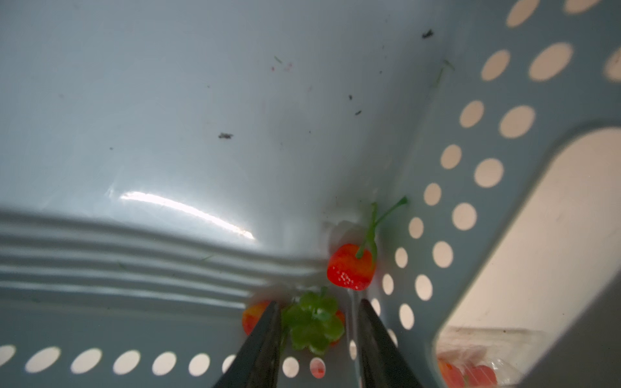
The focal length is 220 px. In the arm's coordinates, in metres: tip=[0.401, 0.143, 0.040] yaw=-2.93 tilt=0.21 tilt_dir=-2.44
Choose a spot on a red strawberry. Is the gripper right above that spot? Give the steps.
Red strawberry: at (253, 313)
Where the gripper would land: (304, 273)
Error right in the picture ≈ -0.028 m
Error up in the picture ≈ -0.017 m
Picture right, in the arm's axes = (cos(yaw), sin(yaw)) = (cos(-2.93), sin(-2.93)) = (-0.978, -0.210)
Picture up, in the arm's axes = (-sin(yaw), cos(yaw)) = (0.210, -0.978)
Move = error right × picture right + error up × picture up = -0.028 × (-0.978, -0.210) + (-0.017) × (0.210, -0.978) = (0.024, 0.023) m
New position = tip + move = (0.401, 0.143) + (0.024, 0.023) = (0.425, 0.166) m
Distance to move = √(0.024² + 0.023²) = 0.033 m
Lined up (within 0.02 m)? 0.033 ≥ 0.02, so no
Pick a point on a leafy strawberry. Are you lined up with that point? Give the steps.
Leafy strawberry: at (350, 272)
Where the gripper would land: (304, 273)
Error right in the picture ≈ 0.019 m
Error up in the picture ≈ 0.012 m
Picture right, in the arm's axes = (cos(yaw), sin(yaw)) = (cos(-2.93), sin(-2.93)) = (-0.978, -0.210)
Picture up, in the arm's axes = (-sin(yaw), cos(yaw)) = (0.210, -0.978)
Move = error right × picture right + error up × picture up = 0.019 × (-0.978, -0.210) + 0.012 × (0.210, -0.978) = (-0.016, -0.016) m
New position = tip + move = (0.401, 0.143) + (-0.016, -0.016) = (0.385, 0.127) m
Distance to move = √((-0.016)² + (-0.016)²) = 0.023 m
Lined up (within 0.02 m)? 0.023 ≥ 0.02, so no
